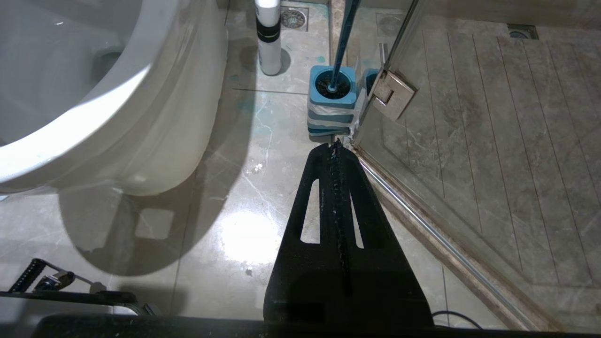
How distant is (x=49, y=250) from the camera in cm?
65.6

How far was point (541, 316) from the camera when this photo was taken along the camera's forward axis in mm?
604

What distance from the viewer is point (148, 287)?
0.644m

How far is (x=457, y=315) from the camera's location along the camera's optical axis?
0.665m

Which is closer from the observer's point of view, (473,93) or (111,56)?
(473,93)

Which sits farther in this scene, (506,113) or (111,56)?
(111,56)

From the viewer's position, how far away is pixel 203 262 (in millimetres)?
672

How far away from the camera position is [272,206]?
0.735 m

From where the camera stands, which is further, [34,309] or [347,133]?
[347,133]

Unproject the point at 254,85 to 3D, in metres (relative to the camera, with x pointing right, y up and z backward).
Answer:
(-0.137, 0.242, -0.857)

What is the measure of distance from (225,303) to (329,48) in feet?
2.457

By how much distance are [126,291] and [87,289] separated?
77 mm

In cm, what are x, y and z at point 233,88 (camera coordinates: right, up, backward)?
(-19.2, 23.0, -84.8)

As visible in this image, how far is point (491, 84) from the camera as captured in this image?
0.390 m

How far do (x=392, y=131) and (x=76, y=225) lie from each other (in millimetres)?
708

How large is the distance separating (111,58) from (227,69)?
1.073 ft

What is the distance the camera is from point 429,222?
70.2cm

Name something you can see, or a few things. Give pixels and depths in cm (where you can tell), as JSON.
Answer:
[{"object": "glass door hinge", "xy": [392, 94]}, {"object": "brush stand", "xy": [332, 102], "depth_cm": 64.9}, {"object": "white bottle", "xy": [269, 37], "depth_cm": 74.4}]
